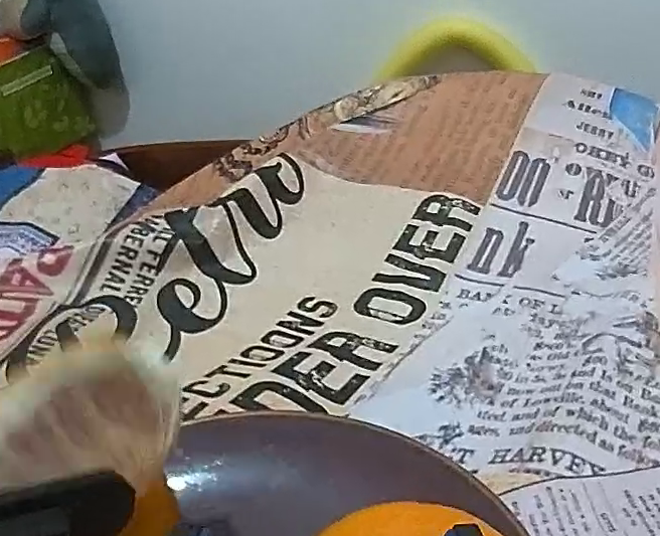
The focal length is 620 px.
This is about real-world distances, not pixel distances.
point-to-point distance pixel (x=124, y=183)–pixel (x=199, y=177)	0.368m
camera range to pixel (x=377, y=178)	0.457m
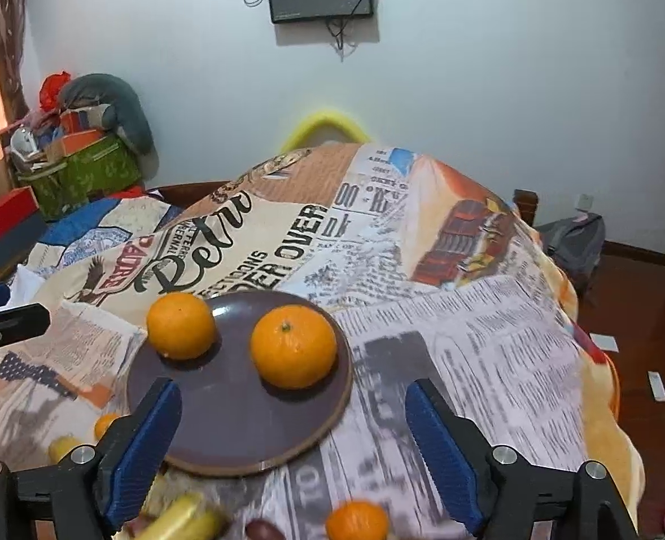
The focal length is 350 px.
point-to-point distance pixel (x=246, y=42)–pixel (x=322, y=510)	1.560m
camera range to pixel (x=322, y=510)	0.185m
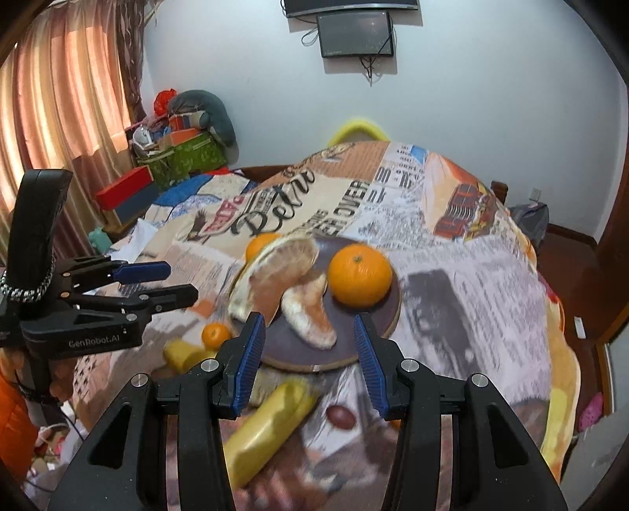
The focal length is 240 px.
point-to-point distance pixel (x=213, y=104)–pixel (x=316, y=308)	1.641m
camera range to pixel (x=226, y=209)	0.460m
